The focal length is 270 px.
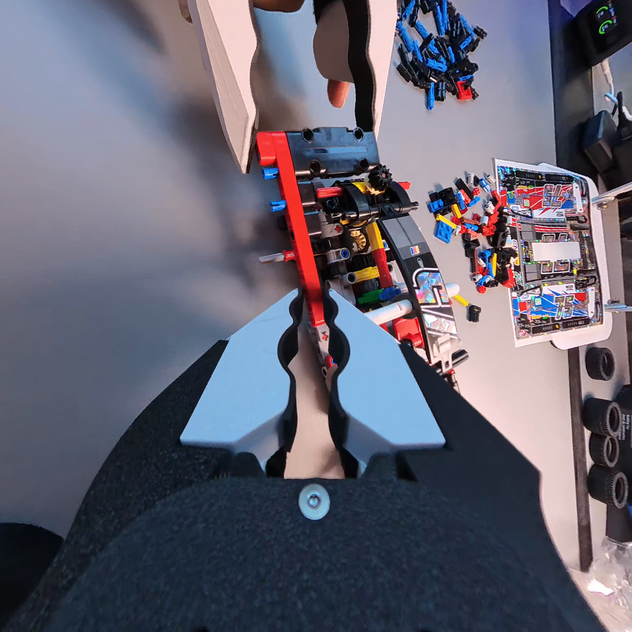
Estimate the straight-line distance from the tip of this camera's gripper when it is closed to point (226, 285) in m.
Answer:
0.057

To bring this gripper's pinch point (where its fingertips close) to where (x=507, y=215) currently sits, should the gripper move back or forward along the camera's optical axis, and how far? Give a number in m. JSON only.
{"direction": "forward", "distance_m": 0.129}

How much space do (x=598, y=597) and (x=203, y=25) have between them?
51.7cm

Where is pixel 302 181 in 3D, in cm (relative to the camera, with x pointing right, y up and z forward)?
(-0.7, 7.2, 14.2)

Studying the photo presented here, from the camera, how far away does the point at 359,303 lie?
17.4cm

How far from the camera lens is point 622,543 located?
29.7 centimetres

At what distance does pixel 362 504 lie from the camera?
49 millimetres

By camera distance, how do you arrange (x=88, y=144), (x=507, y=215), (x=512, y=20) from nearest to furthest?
(x=88, y=144) → (x=507, y=215) → (x=512, y=20)

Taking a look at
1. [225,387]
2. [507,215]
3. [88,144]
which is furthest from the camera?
[507,215]

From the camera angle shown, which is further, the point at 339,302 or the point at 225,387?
the point at 339,302

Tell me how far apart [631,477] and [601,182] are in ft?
1.344

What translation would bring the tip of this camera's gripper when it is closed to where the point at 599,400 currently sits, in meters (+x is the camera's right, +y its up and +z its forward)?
(0.358, -0.121, 0.182)

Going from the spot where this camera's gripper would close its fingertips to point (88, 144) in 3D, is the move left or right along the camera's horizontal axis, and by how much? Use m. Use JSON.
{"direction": "left", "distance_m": 0.120}

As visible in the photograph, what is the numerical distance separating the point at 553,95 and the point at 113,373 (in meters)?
0.568

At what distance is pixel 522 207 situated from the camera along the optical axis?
0.301 meters

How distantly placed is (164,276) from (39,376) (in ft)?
0.239

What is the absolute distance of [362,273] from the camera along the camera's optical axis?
0.557 feet

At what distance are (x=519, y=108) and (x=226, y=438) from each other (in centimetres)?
45.4

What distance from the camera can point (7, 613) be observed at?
104 mm

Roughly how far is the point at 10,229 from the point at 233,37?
13.4 cm

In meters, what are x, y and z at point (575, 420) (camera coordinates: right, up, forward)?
(0.320, -0.129, 0.327)

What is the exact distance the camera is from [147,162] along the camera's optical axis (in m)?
0.151

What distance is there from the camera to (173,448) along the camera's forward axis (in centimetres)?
6.2

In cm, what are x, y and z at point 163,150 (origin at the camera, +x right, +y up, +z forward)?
(-8.9, 9.6, 15.4)

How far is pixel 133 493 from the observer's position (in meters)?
0.054

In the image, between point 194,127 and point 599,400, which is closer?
point 194,127

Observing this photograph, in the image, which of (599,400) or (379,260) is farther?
(599,400)
